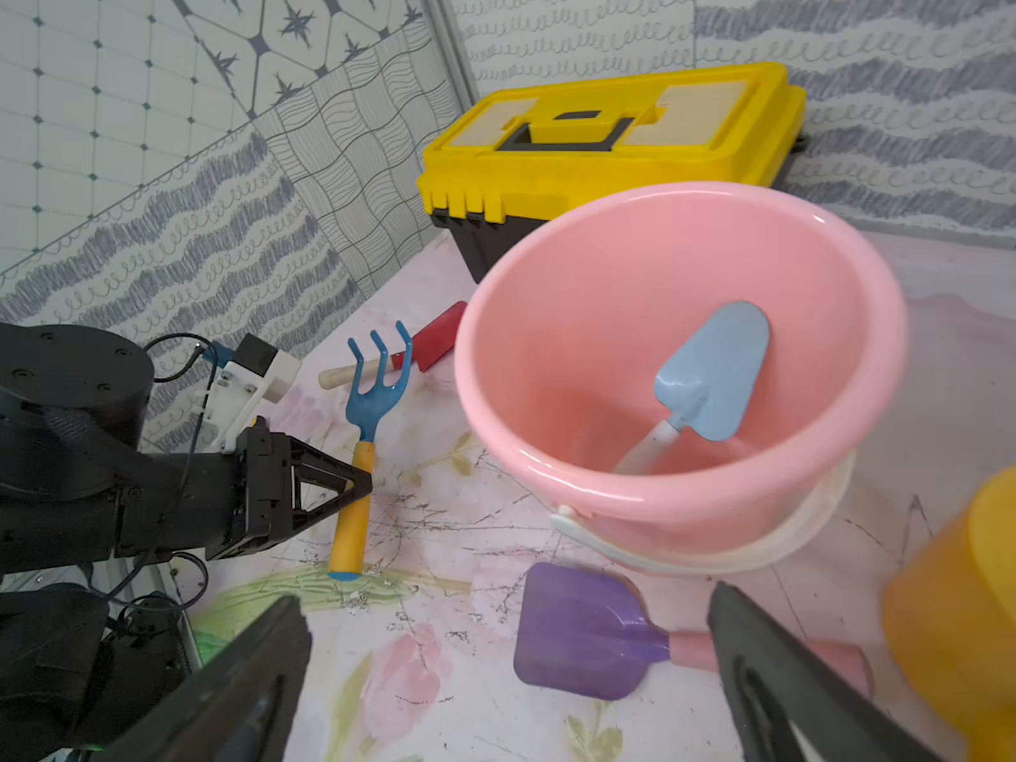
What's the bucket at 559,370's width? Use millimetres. 211 millimetres
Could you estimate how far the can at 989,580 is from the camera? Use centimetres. Somewhere near 16.8 centimetres.
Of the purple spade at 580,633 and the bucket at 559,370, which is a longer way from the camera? The bucket is more distant.
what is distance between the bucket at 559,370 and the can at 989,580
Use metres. It comes to 0.249 metres.
